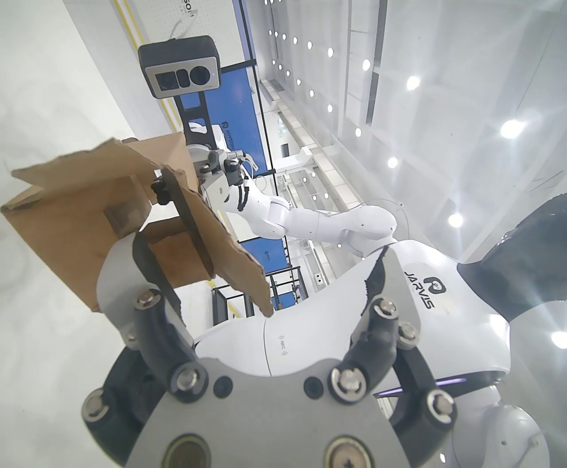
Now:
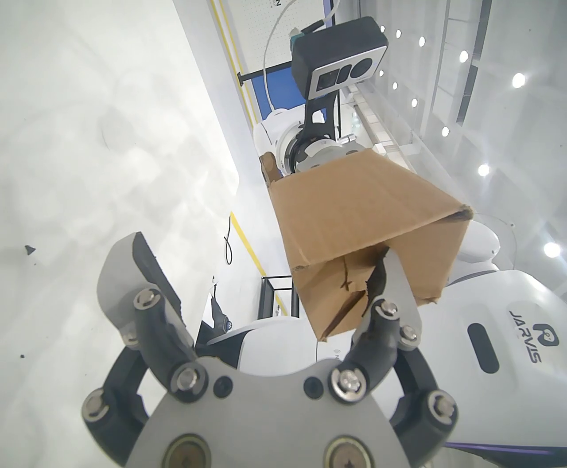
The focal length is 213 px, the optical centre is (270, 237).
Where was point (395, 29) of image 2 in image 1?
[306, 40]
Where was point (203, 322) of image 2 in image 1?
hidden
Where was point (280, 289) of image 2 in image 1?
[232, 297]
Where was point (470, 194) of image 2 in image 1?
[384, 184]
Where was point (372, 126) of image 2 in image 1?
[297, 131]
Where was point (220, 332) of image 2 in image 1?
hidden
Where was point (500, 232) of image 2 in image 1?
[412, 212]
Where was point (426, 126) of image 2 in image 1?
[342, 128]
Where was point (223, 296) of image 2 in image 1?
hidden
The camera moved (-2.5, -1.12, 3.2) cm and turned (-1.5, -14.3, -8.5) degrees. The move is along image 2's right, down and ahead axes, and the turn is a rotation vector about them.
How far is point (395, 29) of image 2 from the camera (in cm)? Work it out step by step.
In image 1: (306, 40)
Lens distortion: too large to triangulate
Depth ≈ 468.1 cm
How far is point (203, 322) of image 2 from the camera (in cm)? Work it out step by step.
In image 1: hidden, so can't triangulate
Depth ≈ 78.1 cm
